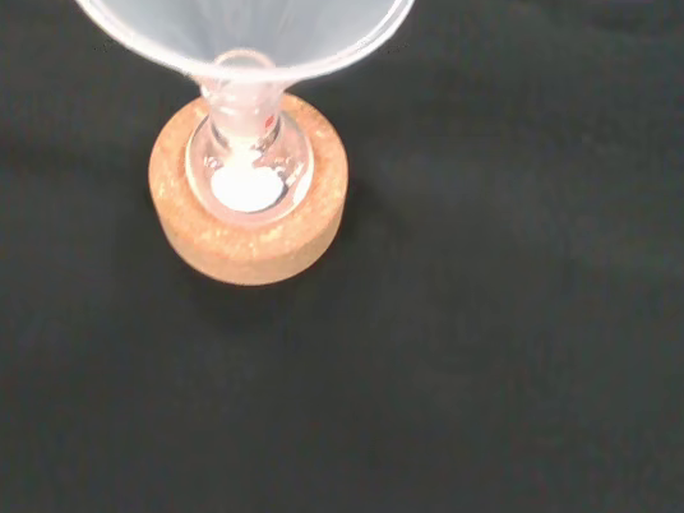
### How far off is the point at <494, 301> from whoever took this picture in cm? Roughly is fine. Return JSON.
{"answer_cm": 33}

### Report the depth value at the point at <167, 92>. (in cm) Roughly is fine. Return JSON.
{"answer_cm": 35}

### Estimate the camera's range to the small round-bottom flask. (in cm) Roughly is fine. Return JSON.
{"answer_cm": 30}

